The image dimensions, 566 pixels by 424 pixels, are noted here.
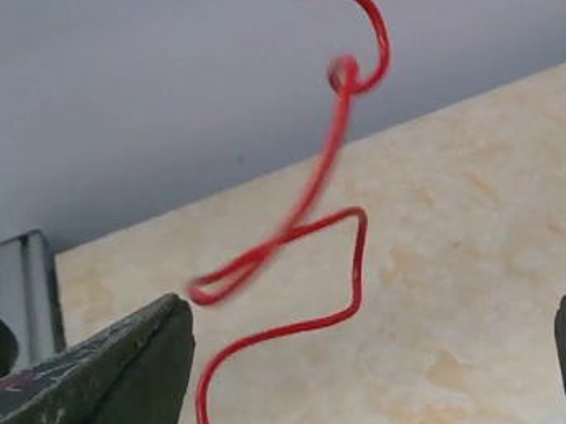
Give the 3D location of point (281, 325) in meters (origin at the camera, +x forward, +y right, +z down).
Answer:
(0.555, 0.001, 0.087)

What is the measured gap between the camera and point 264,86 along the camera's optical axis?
745 millimetres

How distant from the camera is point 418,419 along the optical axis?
17.83 inches

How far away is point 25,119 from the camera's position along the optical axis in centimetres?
69.4

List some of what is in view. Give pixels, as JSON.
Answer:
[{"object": "cable", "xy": [345, 73]}]

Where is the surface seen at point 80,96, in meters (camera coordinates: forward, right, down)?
(0.698, -0.184, -0.107)

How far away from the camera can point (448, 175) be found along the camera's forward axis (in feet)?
2.167

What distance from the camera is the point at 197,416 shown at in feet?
1.654

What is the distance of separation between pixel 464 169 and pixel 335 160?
0.443ft

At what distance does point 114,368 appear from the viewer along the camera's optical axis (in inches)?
4.45

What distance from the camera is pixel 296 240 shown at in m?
0.640

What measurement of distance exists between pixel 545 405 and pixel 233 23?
45.9cm

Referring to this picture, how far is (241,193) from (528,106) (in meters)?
0.314

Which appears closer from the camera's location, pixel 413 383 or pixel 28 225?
pixel 413 383

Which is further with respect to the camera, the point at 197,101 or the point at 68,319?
the point at 197,101

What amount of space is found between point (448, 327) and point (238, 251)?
0.215 metres

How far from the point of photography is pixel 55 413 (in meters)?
0.094

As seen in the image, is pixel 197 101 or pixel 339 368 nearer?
pixel 339 368
